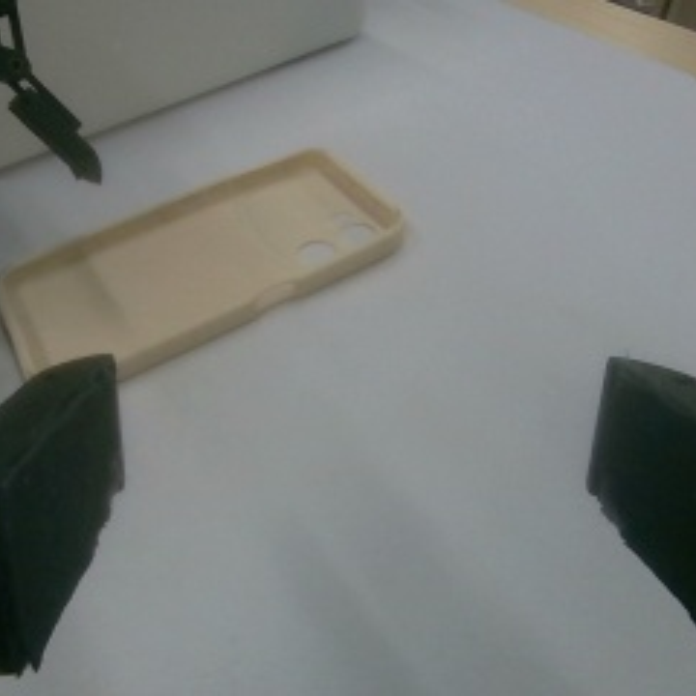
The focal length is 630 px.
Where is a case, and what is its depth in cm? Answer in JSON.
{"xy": [198, 262], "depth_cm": 27.8}
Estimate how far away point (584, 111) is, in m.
0.34
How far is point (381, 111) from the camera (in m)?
0.35
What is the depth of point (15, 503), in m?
0.07
